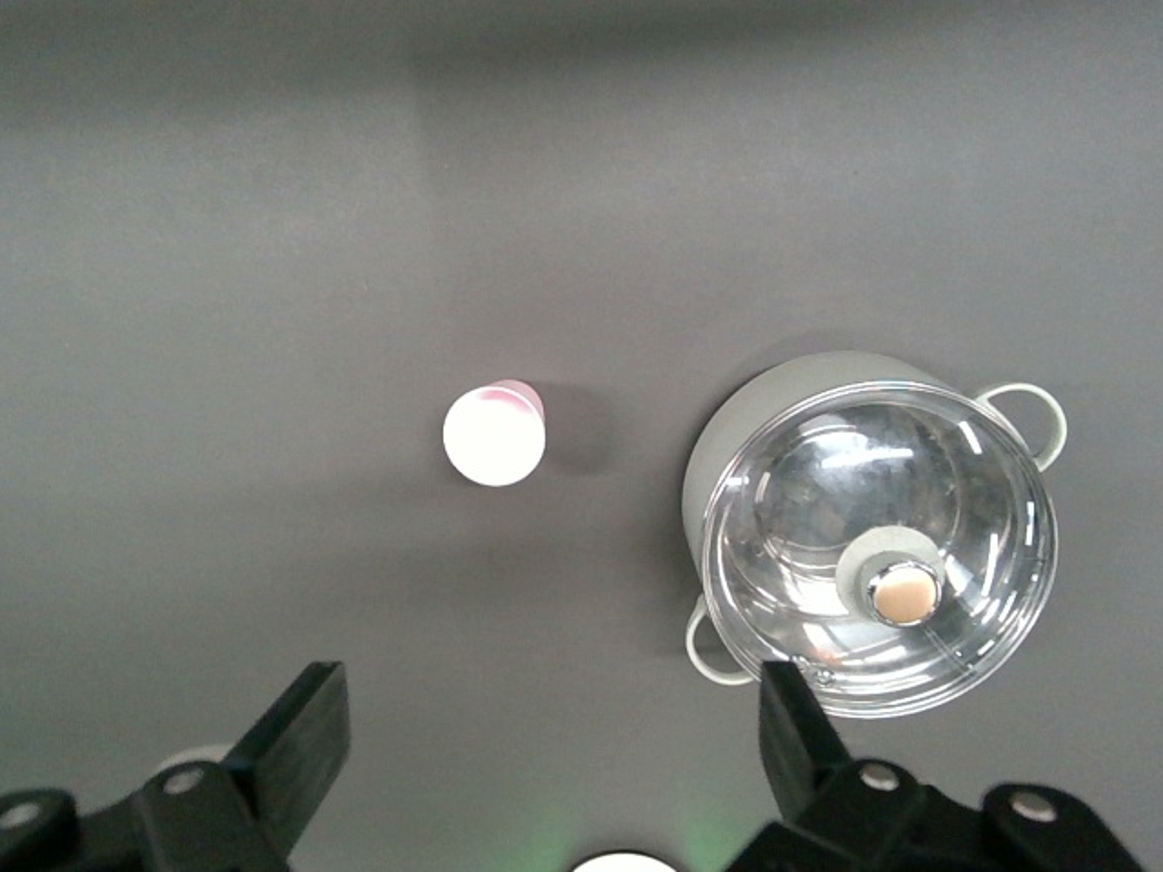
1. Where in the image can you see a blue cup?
not in frame
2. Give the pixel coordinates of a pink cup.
(491,431)
